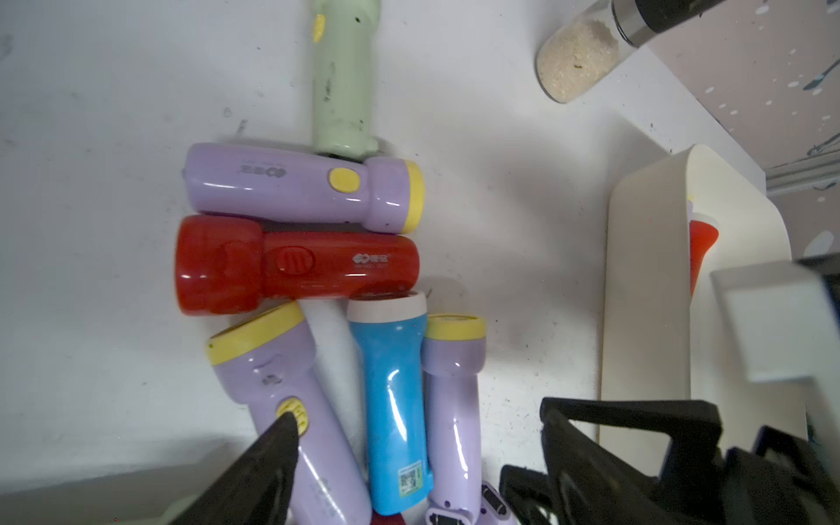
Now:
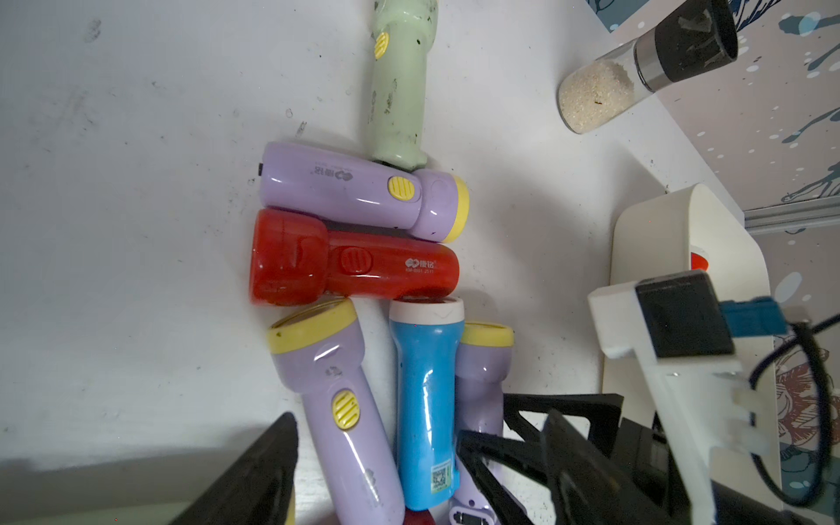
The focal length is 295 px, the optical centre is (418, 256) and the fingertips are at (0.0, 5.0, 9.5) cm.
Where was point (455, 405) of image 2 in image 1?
[424, 404]
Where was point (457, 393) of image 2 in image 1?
[427, 390]
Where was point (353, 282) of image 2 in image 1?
[296, 284]
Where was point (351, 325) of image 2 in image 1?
[290, 331]
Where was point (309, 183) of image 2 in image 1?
[238, 184]
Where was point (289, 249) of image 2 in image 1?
[213, 257]
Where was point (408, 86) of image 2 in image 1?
[348, 70]
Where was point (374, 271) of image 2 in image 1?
[318, 271]
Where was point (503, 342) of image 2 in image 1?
[474, 334]
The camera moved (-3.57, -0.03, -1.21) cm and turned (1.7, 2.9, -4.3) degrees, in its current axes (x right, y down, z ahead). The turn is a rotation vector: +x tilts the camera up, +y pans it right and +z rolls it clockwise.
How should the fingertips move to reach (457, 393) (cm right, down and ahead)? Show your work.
Match in image 1: (427, 390)
Lens distortion: small
Without the rotation = (427, 390) rotated by (-1.7, -2.9, 4.3) degrees = (402, 401)
Shift in x = 402 - 457 = -55 px
Pixels from centre = 402 - 418 = -16 px
Depth = (focal length × move right - pixels from centre × move ahead) / shift = (295 × (-3.57) - (-16) × (-1.21)) / (-55) = (-1053.15 - 19.36) / (-55) = -1072.51 / (-55) = 19.5 cm
Right of the camera ≈ 2.6 cm
Down from the camera ≈ 8.4 cm
Offset = (right, down, depth) - fingertips = (2.6, 8.4, 19.5) - (0.0, 5.0, 9.5) = (2.6, 3.4, 10.0) cm
Would the fingertips close on that exact spot? no
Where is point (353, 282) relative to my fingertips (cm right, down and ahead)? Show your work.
Match in image 1: (296, 284)
Lens distortion: small
Without the rotation = (296, 284) rotated by (-1.7, -2.9, 4.3) degrees = (276, 284)
Shift in x = 276 - 353 = -77 px
Pixels from centre = 276 - 418 = -142 px
Depth = (focal length × move right - pixels from centre × move ahead) / shift = (295 × (-3.57) - (-142) × (-1.21)) / (-77) = (-1053.15 - 171.82) / (-77) = -1224.97 / (-77) = 15.9 cm
Right of the camera = (x - centre x) × depth / focal length = (353 - 418) × 15.9 / 295 = -3.5 cm
Down from the camera = (y - centre y) × depth / focal length = (282 - 256) × 15.9 / 295 = 1.4 cm
Offset = (right, down, depth) - fingertips = (-3.5, 1.4, 15.9) - (0.0, 5.0, 9.5) = (-3.5, -3.6, 6.4) cm
Would the fingertips close on that exact spot? no
